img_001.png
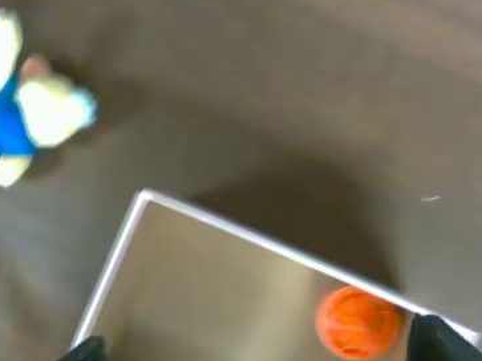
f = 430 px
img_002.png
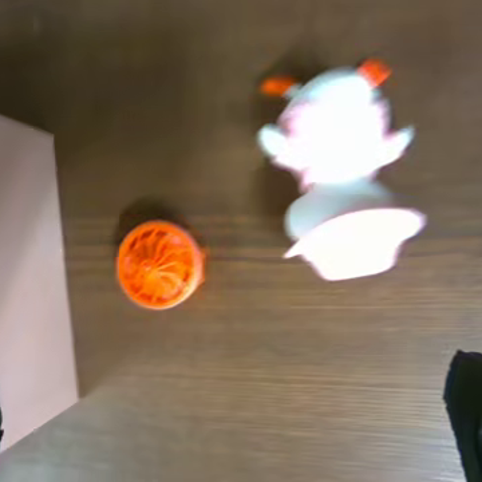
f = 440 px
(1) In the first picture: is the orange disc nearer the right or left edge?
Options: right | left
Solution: right
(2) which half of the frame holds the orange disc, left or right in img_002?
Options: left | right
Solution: left
